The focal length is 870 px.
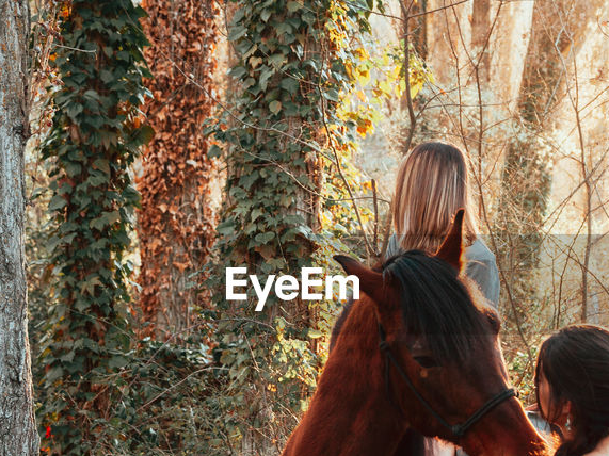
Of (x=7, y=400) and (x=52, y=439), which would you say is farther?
(x=52, y=439)

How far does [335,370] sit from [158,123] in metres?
9.46

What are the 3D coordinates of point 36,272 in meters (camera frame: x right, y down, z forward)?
(-3.01, 0.52, 10.28)

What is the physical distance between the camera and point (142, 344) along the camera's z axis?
372 inches

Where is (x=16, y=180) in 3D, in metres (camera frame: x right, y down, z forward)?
(-1.16, -0.19, 3.74)

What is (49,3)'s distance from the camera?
504 cm

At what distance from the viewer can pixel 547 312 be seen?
8828 mm

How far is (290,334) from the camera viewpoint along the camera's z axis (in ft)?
24.0

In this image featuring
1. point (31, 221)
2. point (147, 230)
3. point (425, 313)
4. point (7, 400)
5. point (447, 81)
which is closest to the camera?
point (425, 313)

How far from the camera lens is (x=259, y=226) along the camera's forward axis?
24.5 feet

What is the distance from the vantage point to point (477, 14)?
1854 cm

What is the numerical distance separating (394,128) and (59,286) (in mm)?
13280

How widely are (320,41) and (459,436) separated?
18.3 ft

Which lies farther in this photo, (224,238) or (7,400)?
(224,238)

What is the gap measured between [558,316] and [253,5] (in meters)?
3.79

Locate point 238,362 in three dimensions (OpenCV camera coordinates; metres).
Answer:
(-0.53, 1.10, 7.12)

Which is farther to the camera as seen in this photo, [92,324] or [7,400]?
[92,324]

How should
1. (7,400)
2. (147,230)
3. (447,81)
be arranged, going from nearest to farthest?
(7,400), (147,230), (447,81)

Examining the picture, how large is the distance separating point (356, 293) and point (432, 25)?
2204 cm

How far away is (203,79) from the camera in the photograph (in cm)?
1190

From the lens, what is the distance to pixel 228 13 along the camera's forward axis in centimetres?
1533

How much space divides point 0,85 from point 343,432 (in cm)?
198

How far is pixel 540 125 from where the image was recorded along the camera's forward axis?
1537 centimetres
